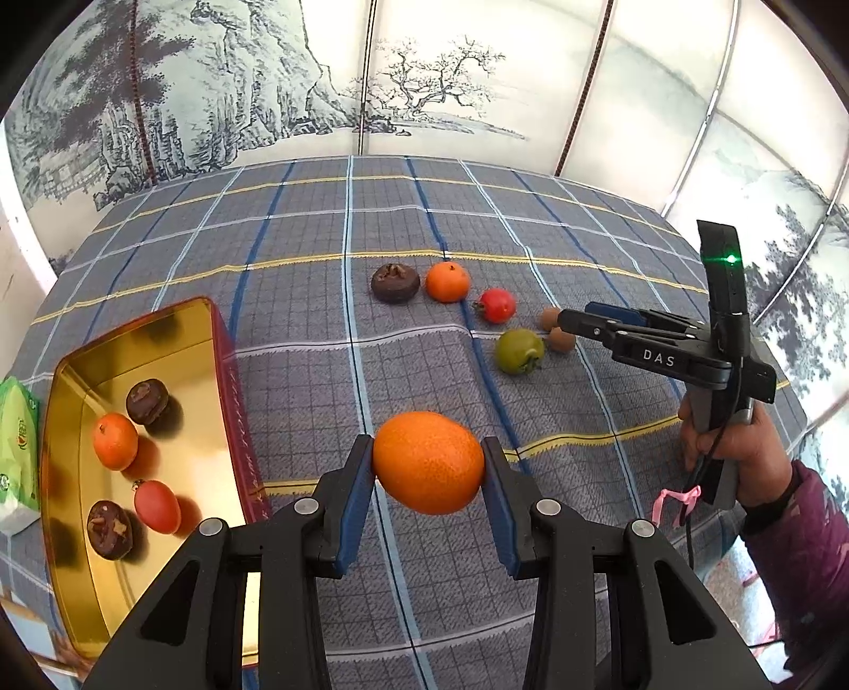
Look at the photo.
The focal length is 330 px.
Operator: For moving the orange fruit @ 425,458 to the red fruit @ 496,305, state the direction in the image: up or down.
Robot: up
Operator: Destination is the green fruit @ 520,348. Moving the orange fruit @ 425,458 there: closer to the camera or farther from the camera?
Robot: farther
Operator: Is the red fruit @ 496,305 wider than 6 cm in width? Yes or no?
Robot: no
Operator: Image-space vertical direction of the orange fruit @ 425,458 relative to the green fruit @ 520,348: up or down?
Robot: down
